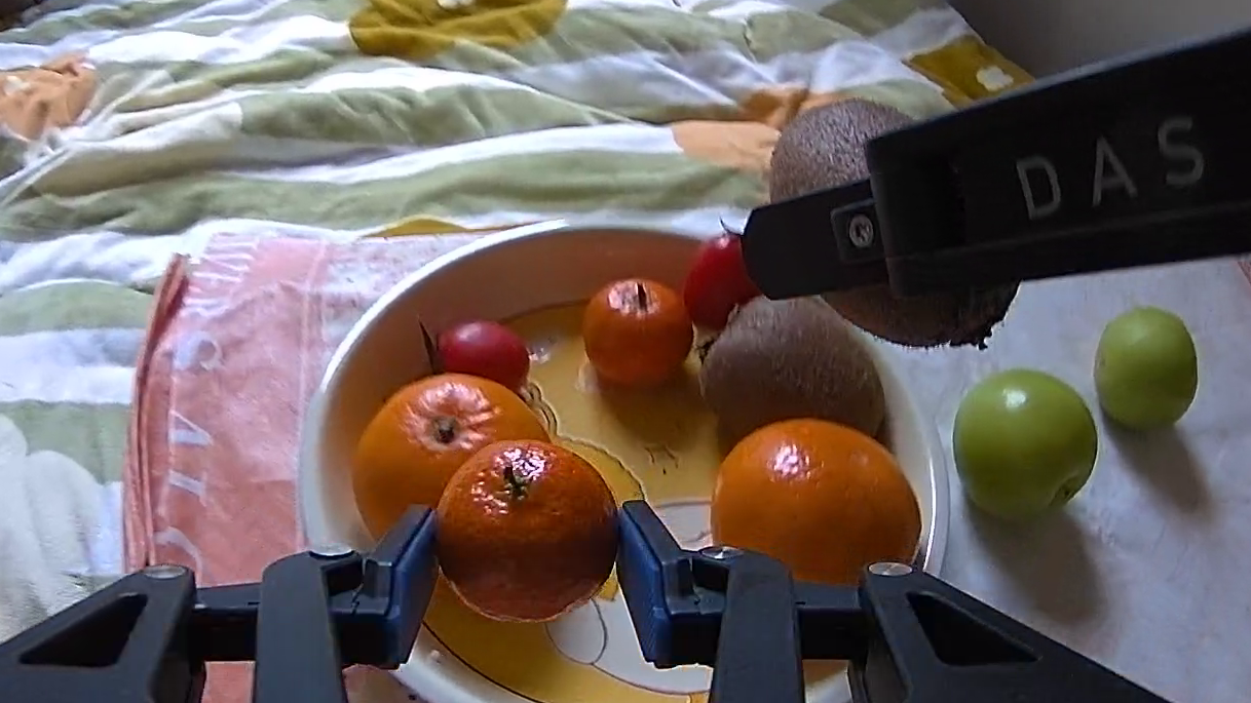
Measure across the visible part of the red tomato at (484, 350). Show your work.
Actual size ≈ 3.2 cm
Opposite edges: (437, 337), (529, 363)
Apparent size = √((529 − 437)² + (363 − 337)²) = 96 px
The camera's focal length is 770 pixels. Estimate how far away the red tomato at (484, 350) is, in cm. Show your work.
Distance from the camera = focal length × actual size / apparent size = 770 × 3.2 / 96 = 25.7 cm
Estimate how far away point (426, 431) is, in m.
0.203
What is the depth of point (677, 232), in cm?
28.6
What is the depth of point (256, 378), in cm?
28.0
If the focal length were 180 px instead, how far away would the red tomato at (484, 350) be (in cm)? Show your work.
Distance from the camera = focal length × actual size / apparent size = 180 × 3.2 / 96 = 6.0 cm
